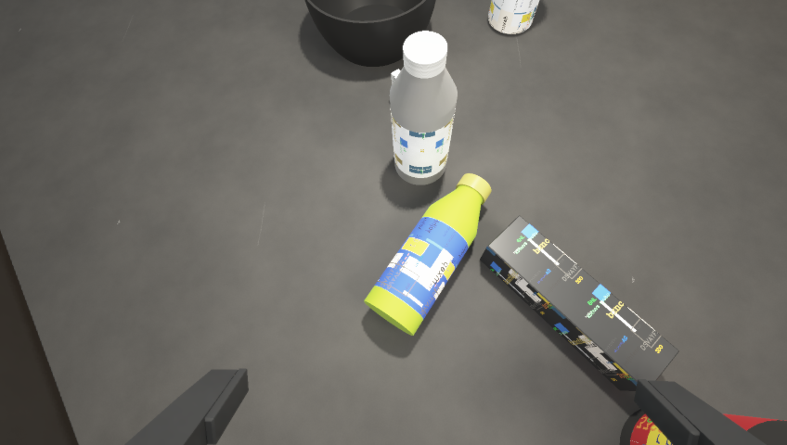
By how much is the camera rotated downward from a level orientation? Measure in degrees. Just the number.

67

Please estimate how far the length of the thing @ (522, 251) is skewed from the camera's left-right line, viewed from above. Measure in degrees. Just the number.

47

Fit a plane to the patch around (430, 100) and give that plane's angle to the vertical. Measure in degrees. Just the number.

25

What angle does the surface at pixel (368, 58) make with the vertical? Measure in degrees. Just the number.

22

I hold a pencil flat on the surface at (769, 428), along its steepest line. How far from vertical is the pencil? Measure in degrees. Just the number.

0

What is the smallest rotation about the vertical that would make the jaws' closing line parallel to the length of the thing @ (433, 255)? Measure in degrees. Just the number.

57

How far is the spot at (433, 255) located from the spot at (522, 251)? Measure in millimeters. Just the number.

73

